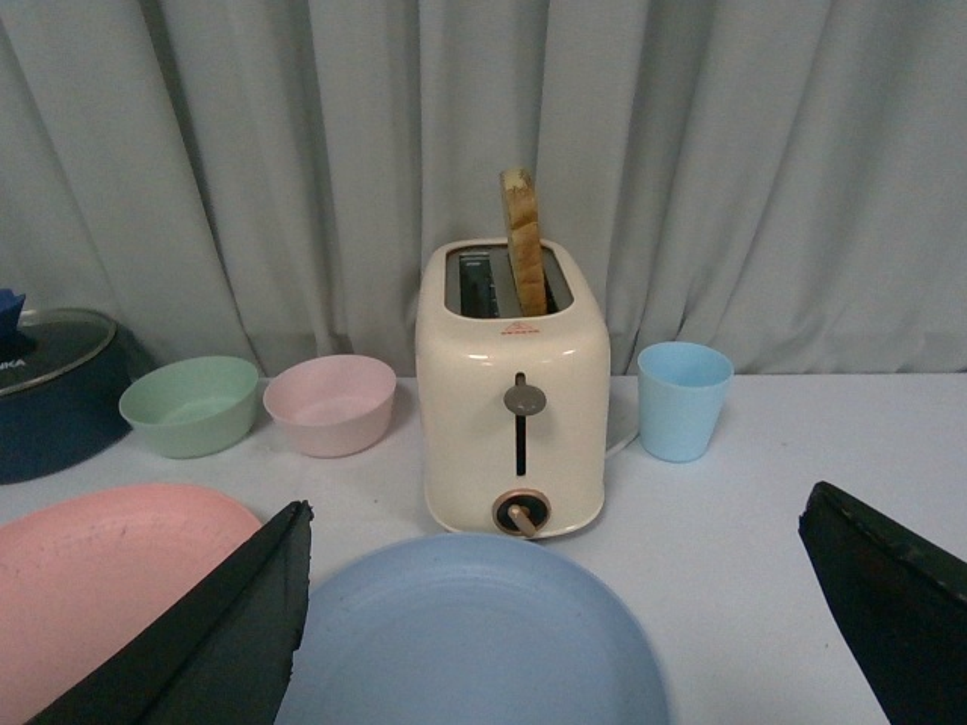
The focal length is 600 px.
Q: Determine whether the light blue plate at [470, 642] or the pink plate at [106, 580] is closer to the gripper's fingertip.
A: The light blue plate
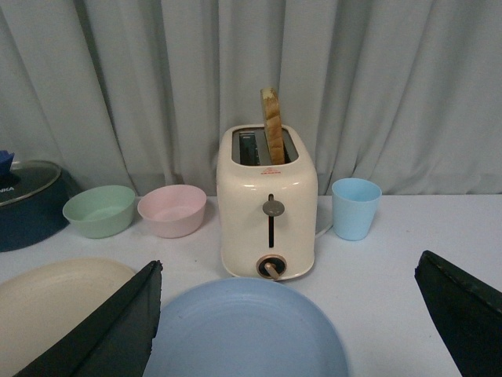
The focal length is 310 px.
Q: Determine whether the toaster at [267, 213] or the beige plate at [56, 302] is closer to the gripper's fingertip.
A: The toaster
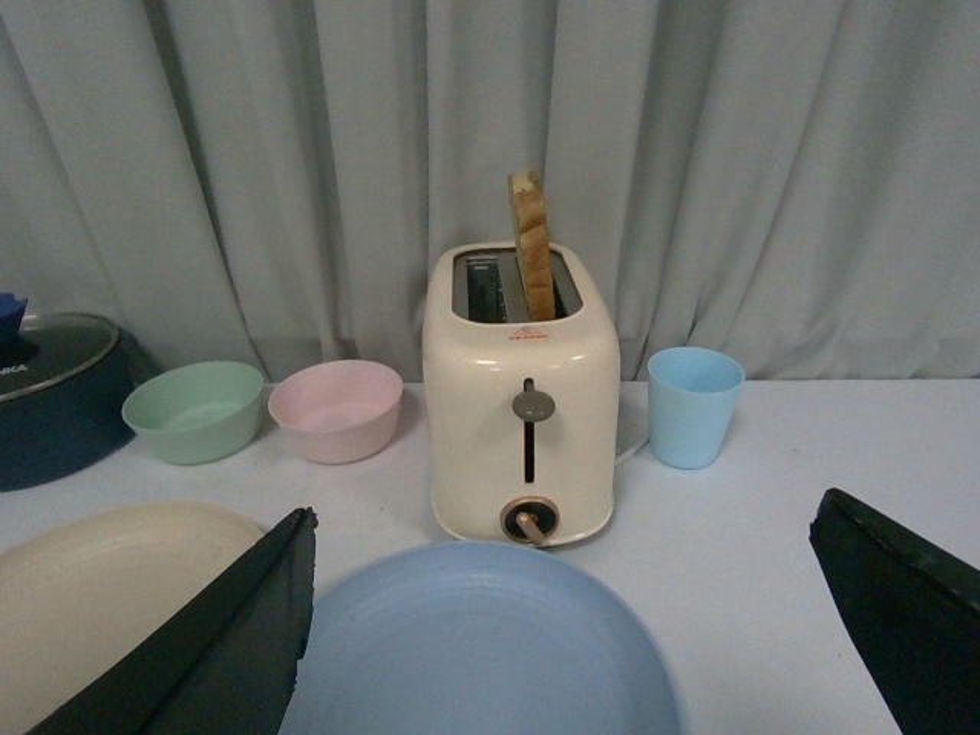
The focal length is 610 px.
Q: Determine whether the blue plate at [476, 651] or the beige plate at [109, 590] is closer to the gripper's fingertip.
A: The blue plate
